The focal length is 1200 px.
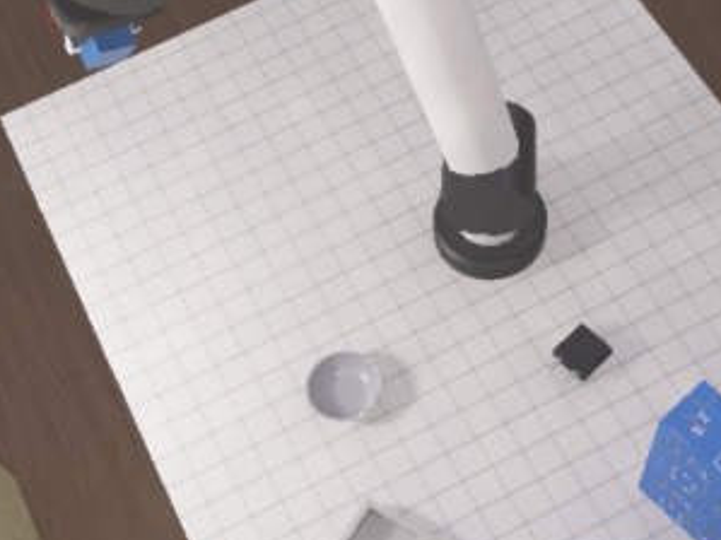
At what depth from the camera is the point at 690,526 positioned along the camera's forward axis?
1.13 metres

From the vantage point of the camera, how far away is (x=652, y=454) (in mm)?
1080

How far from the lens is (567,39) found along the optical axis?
4.729 feet

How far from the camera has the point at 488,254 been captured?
1277 mm

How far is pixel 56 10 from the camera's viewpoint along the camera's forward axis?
951 mm

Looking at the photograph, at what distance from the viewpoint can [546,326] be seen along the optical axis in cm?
126.9
